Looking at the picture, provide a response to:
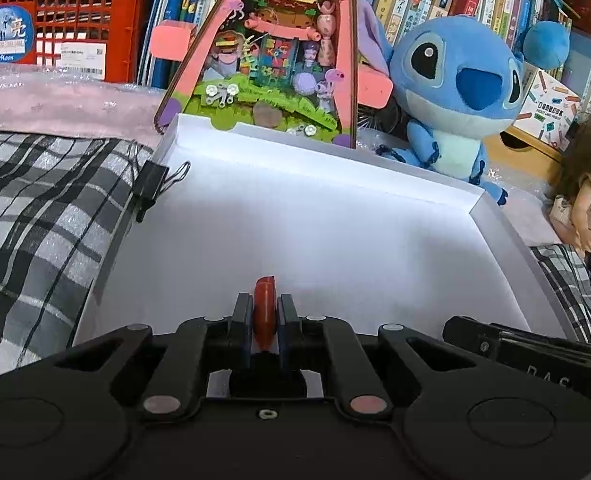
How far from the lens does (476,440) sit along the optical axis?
0.156 feet

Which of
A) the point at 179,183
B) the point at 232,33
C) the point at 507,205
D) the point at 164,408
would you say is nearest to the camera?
the point at 164,408

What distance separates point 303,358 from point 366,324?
105 mm

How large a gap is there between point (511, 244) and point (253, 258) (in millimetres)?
230

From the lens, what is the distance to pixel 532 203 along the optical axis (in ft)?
1.40

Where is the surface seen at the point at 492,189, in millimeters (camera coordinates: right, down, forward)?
(220, -53, 346)

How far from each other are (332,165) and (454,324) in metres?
0.15

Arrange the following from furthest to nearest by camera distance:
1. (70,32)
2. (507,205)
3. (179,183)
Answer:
(507,205)
(70,32)
(179,183)

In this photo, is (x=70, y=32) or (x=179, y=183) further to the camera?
(x=70, y=32)

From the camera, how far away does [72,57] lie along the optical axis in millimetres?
300

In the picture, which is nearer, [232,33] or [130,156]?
[130,156]

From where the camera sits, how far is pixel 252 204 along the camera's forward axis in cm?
23.6

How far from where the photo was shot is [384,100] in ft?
1.03

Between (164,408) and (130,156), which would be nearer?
(164,408)

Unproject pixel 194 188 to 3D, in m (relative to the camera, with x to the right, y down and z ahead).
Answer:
(-0.068, -0.034, 0.229)

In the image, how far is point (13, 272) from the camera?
0.13m

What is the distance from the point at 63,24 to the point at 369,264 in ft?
1.29

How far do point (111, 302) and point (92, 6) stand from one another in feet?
1.06

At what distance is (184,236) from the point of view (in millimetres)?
197

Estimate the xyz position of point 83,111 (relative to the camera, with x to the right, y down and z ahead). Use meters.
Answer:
(-0.193, -0.117, 0.266)

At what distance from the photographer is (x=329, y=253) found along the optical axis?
8.90 inches

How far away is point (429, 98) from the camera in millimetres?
290

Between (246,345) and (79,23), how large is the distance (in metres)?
0.39
